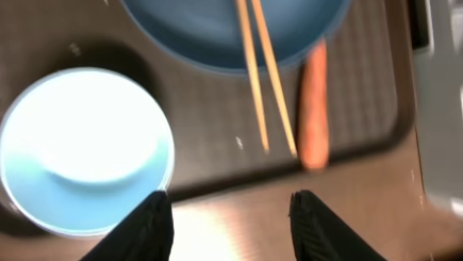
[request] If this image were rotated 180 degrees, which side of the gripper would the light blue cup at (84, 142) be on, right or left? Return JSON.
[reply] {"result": "right"}
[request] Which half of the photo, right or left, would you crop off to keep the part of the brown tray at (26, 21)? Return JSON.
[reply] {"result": "right"}
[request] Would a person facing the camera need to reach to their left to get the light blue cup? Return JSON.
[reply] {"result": "no"}
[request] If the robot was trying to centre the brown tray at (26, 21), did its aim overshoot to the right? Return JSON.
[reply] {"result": "yes"}
